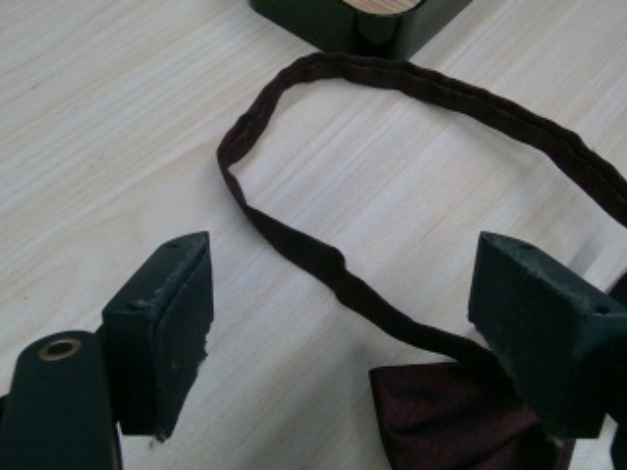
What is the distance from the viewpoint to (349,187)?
0.170 meters

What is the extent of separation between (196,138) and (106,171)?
3.9 centimetres

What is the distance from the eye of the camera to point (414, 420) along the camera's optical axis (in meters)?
0.129

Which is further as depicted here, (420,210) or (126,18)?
(126,18)

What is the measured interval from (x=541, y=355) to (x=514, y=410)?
0.044 m

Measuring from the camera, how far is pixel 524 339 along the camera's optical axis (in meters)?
0.084

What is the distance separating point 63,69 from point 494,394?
0.228 m

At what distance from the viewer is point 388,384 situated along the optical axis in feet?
0.439

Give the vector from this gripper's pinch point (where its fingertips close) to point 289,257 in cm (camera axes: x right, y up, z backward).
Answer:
(-1.7, -0.1, -4.2)

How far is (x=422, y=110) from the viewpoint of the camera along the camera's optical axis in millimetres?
187

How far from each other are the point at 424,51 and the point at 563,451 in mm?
172

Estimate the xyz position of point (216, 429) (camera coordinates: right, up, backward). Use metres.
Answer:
(-0.030, -0.061, -0.131)

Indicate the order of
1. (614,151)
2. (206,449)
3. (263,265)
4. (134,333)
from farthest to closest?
(614,151)
(263,265)
(206,449)
(134,333)

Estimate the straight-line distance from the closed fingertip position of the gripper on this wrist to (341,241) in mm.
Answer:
46

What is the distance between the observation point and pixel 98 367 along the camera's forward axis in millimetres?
61

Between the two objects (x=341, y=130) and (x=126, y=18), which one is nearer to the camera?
(x=341, y=130)

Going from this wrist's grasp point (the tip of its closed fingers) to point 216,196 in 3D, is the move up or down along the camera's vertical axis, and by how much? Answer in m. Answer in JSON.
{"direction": "up", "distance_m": 0.023}

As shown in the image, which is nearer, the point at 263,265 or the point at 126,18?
the point at 263,265

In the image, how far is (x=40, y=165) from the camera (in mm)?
176

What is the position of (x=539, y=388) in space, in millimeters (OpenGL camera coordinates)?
(42, -29, -80)

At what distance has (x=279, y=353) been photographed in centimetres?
14.1

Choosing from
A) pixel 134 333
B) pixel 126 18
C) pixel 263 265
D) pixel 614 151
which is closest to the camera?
pixel 134 333

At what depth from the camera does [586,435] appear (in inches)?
2.90

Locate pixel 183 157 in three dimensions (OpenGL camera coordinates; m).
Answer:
(-0.055, 0.032, -0.177)

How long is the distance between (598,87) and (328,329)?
0.544 feet

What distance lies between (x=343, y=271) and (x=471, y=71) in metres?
0.118

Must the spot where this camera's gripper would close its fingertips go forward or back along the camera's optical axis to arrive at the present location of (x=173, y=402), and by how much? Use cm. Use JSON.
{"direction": "back", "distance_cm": 4.0}
